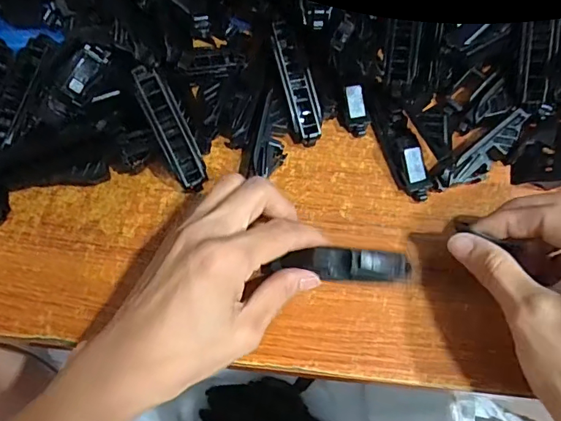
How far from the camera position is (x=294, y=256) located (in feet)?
0.843

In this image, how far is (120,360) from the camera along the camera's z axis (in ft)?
0.690

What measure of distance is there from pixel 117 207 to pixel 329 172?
13.0cm

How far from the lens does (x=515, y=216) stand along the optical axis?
232mm

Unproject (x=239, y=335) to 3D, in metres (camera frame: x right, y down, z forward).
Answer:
(-0.019, 0.058, 0.222)

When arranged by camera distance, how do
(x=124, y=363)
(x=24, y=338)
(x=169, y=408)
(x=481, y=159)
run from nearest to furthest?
1. (x=124, y=363)
2. (x=24, y=338)
3. (x=481, y=159)
4. (x=169, y=408)

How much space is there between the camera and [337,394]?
677 mm

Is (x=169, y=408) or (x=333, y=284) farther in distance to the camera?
(x=169, y=408)

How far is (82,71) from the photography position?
288 mm

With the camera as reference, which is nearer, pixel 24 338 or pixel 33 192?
pixel 24 338

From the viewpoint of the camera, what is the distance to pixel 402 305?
266 mm

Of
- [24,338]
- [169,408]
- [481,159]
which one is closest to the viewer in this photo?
[24,338]

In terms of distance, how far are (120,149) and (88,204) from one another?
0.039 meters

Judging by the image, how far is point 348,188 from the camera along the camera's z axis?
29.3 centimetres

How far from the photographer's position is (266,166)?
283mm

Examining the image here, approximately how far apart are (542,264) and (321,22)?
177 millimetres

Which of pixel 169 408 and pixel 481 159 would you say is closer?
pixel 481 159

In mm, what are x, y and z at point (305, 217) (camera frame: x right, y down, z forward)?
(15, 4, 287)

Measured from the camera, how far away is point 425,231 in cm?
28.1

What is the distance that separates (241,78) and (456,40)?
0.131m

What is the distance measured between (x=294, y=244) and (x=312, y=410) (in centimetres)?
51.9

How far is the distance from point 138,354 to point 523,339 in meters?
0.166

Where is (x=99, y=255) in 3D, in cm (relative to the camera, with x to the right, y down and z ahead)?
(-10.5, 2.6, 27.7)
